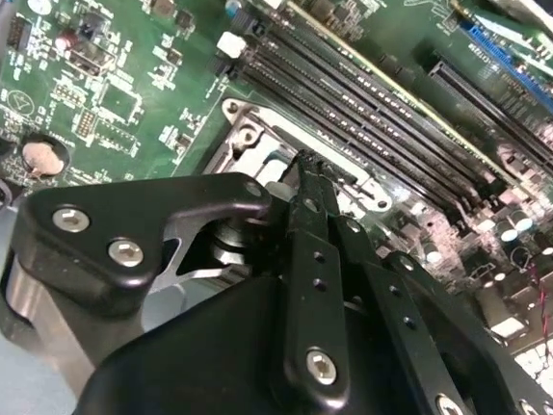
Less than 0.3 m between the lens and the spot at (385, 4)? Yes.
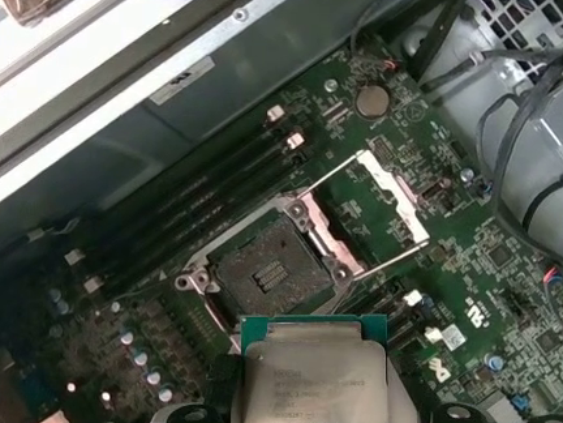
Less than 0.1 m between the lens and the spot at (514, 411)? No.
